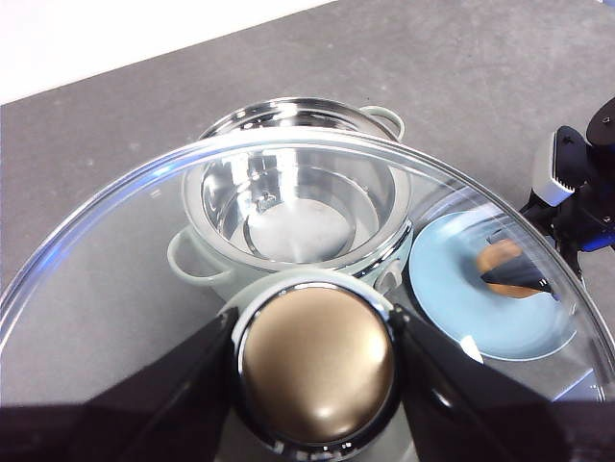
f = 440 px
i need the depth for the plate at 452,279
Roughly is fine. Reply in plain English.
21 inches.

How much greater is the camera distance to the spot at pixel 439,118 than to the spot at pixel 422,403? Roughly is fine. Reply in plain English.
by 23 inches

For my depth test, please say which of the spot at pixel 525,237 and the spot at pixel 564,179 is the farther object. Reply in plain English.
I think the spot at pixel 564,179.

